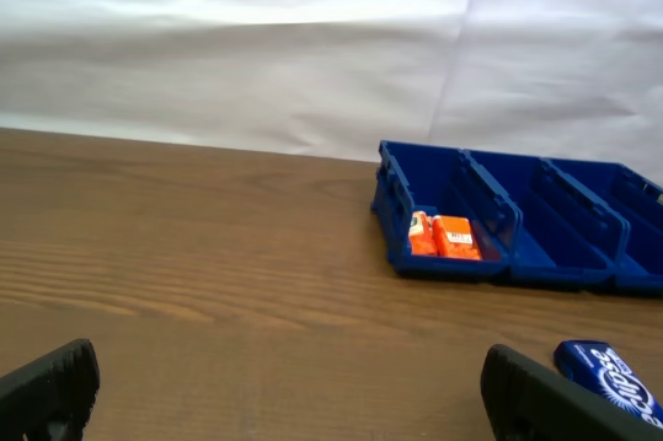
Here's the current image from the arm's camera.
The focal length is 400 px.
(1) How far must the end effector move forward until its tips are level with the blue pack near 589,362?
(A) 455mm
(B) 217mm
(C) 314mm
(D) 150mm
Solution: (D) 150mm
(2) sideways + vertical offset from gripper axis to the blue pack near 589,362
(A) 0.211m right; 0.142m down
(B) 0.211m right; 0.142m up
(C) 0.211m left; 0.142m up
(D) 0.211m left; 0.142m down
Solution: (A) 0.211m right; 0.142m down
